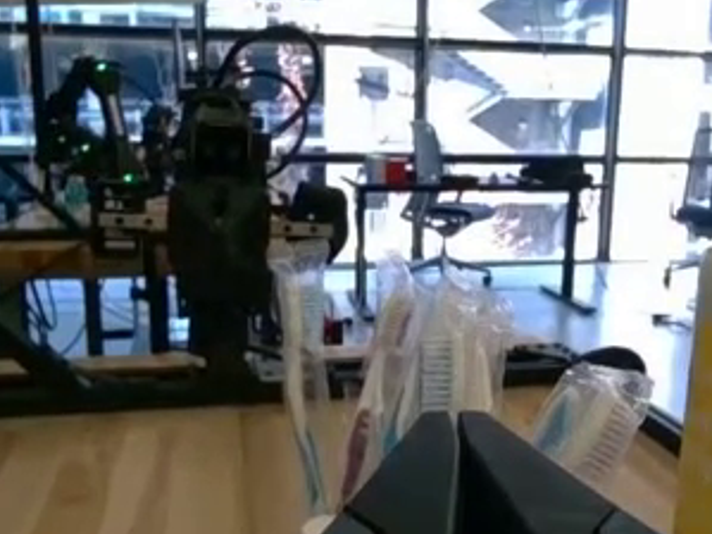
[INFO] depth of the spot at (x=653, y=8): 470 centimetres
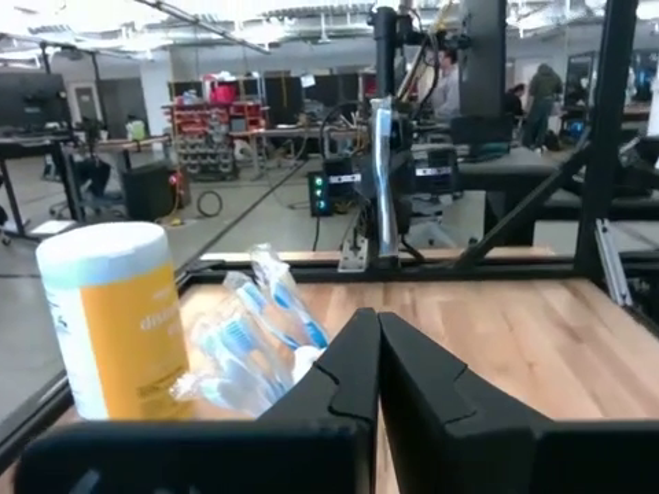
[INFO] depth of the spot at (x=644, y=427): 3 centimetres
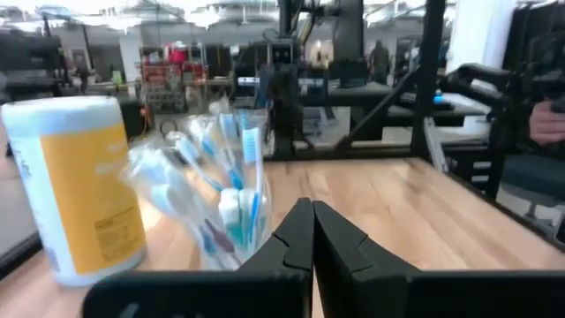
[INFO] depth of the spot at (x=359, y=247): 7 centimetres
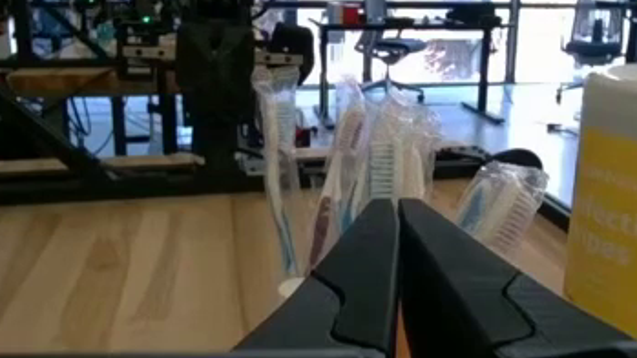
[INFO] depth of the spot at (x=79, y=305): 50 centimetres
